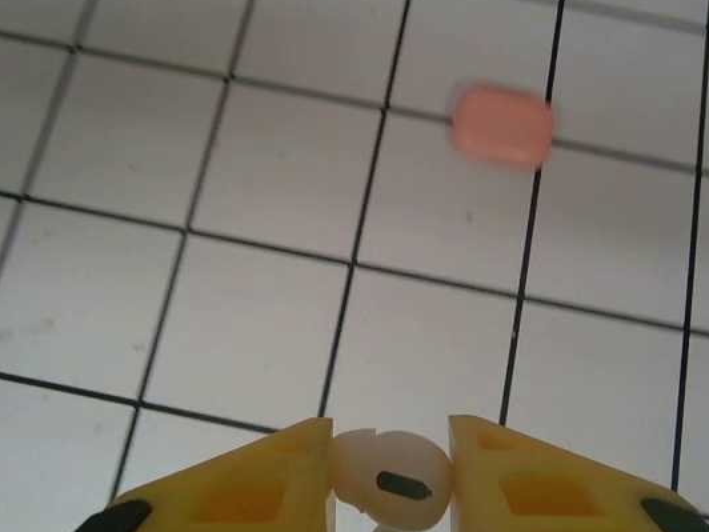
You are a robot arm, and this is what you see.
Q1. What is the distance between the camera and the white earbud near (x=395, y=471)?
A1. Looking through the camera, the white earbud near (x=395, y=471) is about 3.1 in away.

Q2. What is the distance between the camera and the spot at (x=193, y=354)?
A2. Looking through the camera, the spot at (x=193, y=354) is about 11.8 in away.

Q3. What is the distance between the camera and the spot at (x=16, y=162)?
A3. Looking through the camera, the spot at (x=16, y=162) is about 12.7 in away.

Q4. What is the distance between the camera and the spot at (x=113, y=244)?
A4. Looking through the camera, the spot at (x=113, y=244) is about 12.3 in away.

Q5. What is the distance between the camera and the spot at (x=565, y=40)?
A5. Looking through the camera, the spot at (x=565, y=40) is about 13.0 in away.

